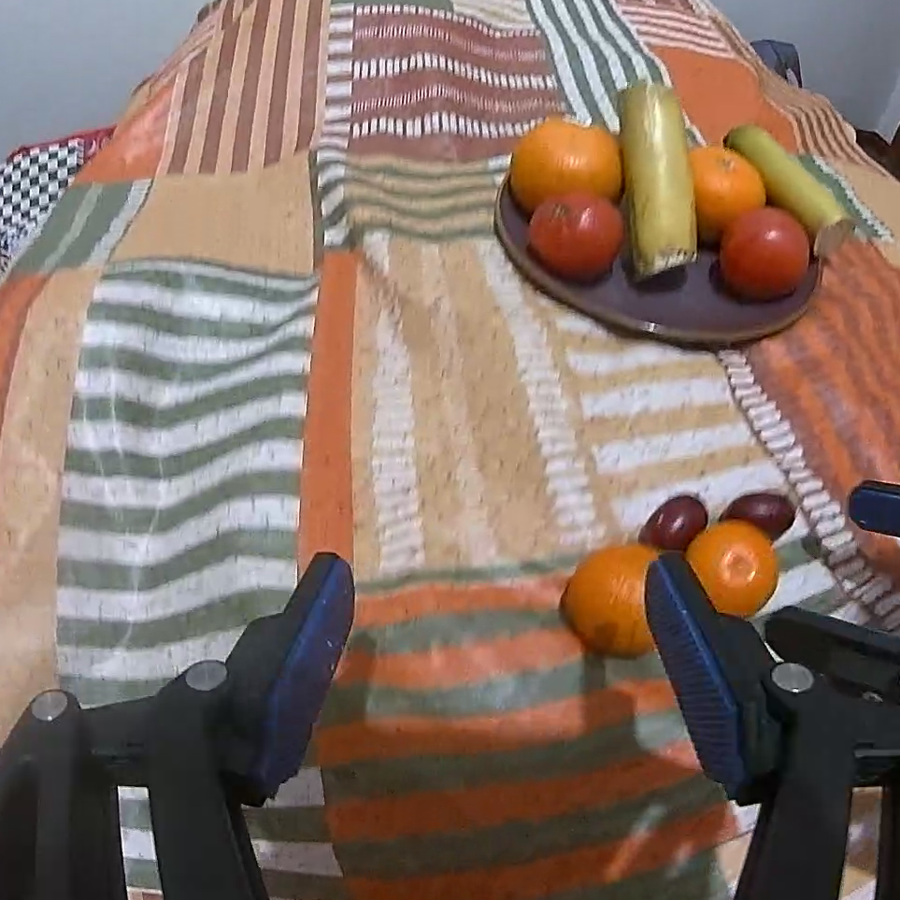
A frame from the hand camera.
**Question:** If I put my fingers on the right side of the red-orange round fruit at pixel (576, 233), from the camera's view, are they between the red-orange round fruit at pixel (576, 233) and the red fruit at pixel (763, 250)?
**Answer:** yes

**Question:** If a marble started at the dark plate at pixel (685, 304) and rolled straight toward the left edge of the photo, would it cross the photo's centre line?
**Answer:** yes

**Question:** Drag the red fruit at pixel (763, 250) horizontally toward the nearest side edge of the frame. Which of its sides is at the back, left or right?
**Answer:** left

